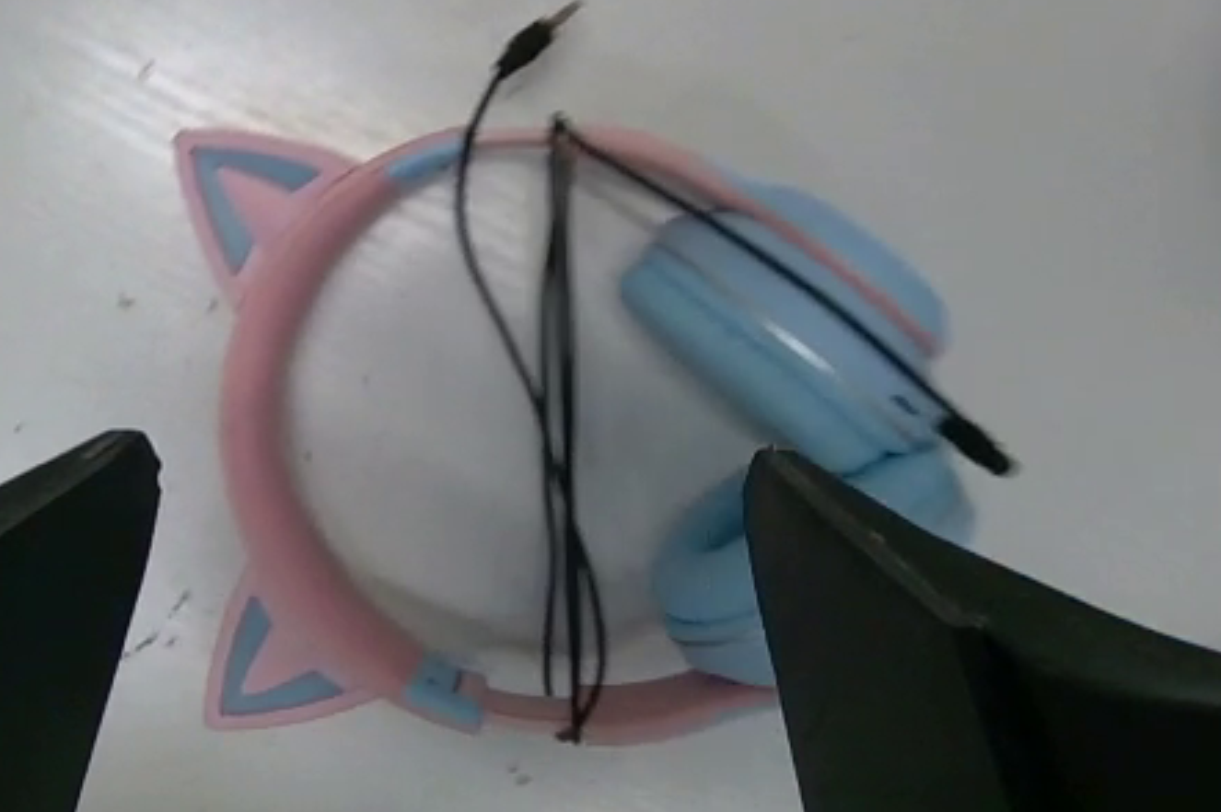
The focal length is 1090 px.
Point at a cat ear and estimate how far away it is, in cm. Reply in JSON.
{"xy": [247, 180], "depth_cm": 32.2}
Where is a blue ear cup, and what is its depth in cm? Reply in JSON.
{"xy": [705, 600], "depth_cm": 29.0}
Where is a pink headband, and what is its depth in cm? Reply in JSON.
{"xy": [308, 650], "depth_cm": 32.9}
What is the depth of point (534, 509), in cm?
33.3
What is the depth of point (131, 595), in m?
0.14
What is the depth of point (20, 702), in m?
0.11
